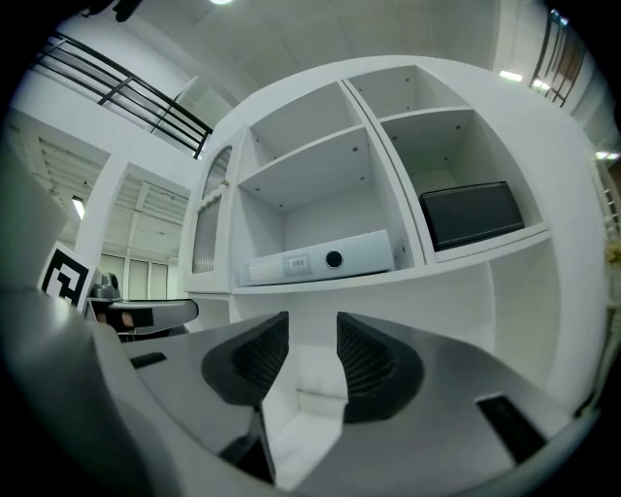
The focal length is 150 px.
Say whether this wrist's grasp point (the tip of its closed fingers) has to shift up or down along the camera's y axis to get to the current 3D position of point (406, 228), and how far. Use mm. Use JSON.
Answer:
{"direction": "up", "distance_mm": 77}

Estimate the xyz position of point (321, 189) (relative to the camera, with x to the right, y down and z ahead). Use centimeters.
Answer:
(2.8, -18.9, 49.1)

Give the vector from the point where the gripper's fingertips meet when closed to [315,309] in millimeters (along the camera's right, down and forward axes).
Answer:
(15, 172, 377)

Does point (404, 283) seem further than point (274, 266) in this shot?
Yes

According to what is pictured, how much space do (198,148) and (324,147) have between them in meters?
2.65

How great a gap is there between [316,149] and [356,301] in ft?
1.47

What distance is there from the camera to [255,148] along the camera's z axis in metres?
0.53

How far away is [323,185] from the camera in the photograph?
47.1 centimetres

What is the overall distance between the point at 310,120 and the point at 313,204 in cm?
36.1

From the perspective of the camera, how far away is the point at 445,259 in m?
0.17

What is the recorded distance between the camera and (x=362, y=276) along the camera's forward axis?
218 mm

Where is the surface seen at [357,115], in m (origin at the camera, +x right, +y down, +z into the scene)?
(0.111, -0.327, 0.292)

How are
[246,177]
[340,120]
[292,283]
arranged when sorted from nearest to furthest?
[292,283]
[246,177]
[340,120]

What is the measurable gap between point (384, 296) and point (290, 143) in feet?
2.42

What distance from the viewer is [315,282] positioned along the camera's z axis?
24.2cm

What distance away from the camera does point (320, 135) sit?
0.58m

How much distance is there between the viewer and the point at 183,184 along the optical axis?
136.5 cm

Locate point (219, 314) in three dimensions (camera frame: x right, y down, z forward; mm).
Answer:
(-380, 287, 503)

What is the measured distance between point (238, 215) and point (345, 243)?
331 mm

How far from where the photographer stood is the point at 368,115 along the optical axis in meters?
0.27

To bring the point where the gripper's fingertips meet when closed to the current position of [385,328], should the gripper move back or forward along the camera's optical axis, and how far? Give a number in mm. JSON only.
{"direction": "back", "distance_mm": 32}

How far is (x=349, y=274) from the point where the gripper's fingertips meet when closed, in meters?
0.13

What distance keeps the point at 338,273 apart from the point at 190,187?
2.12m

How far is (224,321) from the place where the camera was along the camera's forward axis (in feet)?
1.68

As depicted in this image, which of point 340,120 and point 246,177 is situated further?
point 340,120

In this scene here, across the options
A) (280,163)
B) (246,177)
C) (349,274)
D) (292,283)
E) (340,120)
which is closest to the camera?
(349,274)

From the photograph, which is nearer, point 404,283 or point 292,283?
point 292,283
